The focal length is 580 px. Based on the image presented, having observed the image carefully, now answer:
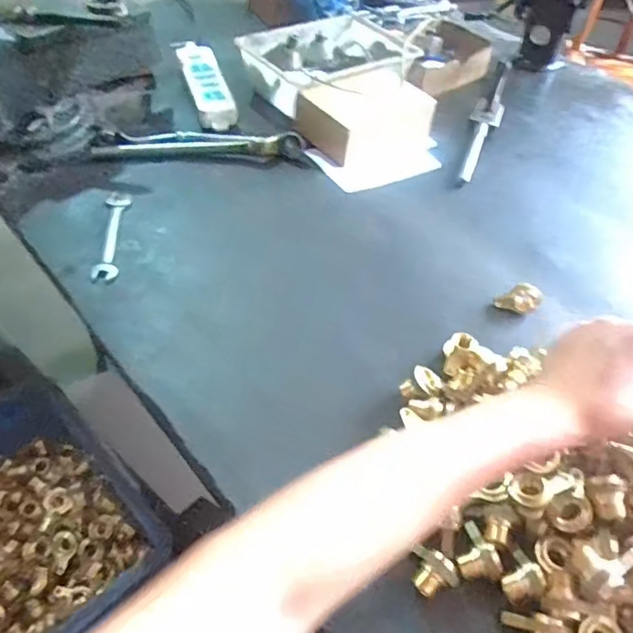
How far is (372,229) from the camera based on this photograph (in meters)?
0.70

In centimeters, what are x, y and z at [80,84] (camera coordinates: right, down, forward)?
(-32.6, -32.0, 79.9)

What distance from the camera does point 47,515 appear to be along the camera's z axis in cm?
70.3

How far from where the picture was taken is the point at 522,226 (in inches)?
29.16

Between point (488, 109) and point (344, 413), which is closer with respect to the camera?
point (344, 413)

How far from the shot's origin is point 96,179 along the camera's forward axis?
747mm

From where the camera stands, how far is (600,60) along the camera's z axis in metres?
1.62

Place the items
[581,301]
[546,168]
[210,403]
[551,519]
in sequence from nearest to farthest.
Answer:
[551,519] < [210,403] < [581,301] < [546,168]

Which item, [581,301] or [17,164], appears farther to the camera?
[17,164]

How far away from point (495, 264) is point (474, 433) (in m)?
0.40

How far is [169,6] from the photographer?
112.3 cm

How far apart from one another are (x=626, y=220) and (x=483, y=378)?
1.375 feet

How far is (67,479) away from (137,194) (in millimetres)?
377

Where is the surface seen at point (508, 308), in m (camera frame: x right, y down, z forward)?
(0.209, -0.009, 0.630)

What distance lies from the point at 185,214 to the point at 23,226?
0.644 ft

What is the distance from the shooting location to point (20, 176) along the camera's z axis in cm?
74.1

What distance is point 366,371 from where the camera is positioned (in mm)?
616

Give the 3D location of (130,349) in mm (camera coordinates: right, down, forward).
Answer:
(-177, 31, 550)

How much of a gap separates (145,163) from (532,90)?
687mm

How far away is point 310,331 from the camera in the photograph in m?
0.62

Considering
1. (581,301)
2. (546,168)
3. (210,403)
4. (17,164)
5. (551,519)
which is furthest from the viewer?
(546,168)

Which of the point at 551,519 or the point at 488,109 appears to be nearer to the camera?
the point at 551,519

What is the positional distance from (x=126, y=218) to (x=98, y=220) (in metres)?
0.03
